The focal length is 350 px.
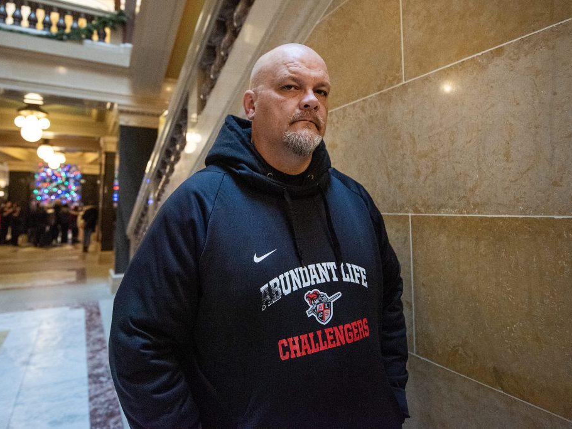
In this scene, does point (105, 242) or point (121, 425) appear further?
point (105, 242)

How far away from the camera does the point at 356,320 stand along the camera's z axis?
104cm

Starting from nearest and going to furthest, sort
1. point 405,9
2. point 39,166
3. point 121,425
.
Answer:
point 405,9
point 121,425
point 39,166

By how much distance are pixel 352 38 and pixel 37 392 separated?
319 cm

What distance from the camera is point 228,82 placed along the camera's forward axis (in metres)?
2.35

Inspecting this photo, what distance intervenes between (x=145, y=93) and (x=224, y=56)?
4.14m

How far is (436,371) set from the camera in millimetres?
1299

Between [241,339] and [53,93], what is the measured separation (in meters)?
6.02

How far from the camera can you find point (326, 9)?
1.86 meters

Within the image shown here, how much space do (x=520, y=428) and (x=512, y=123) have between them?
930 mm

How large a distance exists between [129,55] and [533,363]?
6.29 metres

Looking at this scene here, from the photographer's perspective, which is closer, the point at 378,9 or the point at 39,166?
the point at 378,9

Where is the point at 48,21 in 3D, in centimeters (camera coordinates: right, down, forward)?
(-368, -299, 554)

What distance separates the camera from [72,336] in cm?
379

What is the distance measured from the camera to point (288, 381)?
2.97 feet

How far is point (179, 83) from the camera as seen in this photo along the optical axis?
2.96m

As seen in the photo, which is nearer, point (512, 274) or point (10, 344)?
point (512, 274)

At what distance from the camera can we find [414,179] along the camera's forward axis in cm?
138

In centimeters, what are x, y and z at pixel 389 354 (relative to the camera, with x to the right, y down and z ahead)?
(37, 49, 122)

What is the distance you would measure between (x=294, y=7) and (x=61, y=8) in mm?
5667

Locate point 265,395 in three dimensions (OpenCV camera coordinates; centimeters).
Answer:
(-5, 46, 89)

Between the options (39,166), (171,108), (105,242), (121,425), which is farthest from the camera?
(39,166)

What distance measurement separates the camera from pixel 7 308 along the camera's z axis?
482cm
